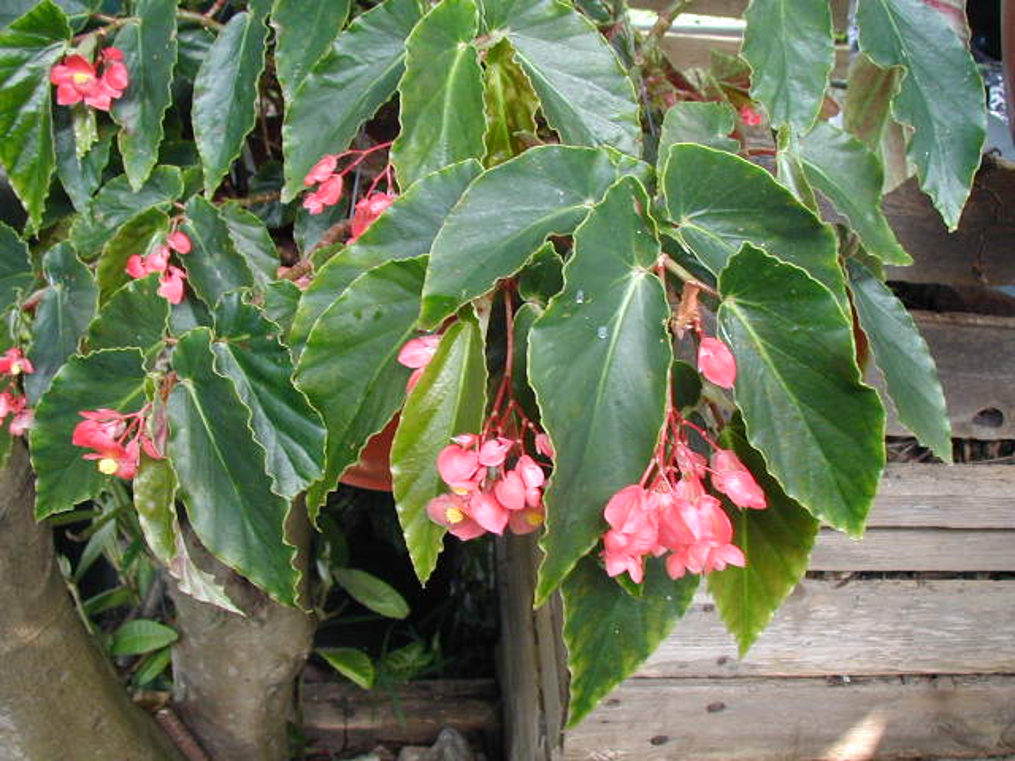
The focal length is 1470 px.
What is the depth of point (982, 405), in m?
1.203
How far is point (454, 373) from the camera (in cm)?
76.9
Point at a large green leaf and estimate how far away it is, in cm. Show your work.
Location: (598, 374)
Opposite edges: (544, 600), (630, 178)
Apparent span = √((630 - 544)² + (600 - 178)²) = 431 px
True span ≈ 21.2 cm
Depth = focal length · true span / apparent span = 1470 · 21.2 / 431 = 72.3 cm
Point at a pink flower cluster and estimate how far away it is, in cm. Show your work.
Location: (679, 517)
Opposite edges: (603, 558), (754, 479)
Apparent span = √((754 - 603)² + (558 - 479)²) = 170 px
True span ≈ 8.4 cm
Depth = focal length · true span / apparent span = 1470 · 8.4 / 170 = 72.6 cm
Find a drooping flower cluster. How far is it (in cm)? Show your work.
Location: (337, 184)
Opposite edges: (306, 173), (394, 202)
Apparent span = √((394 - 306)² + (202 - 173)²) = 93 px
True span ≈ 5.5 cm
Depth = focal length · true span / apparent span = 1470 · 5.5 / 93 = 86.9 cm
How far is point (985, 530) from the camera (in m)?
1.170
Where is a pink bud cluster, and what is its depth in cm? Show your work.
Location: (487, 487)
Opposite edges: (444, 482), (541, 493)
Apparent span = √((541 - 444)² + (493 - 482)²) = 98 px
True span ≈ 4.9 cm
Depth = focal length · true span / apparent span = 1470 · 4.9 / 98 = 73.5 cm
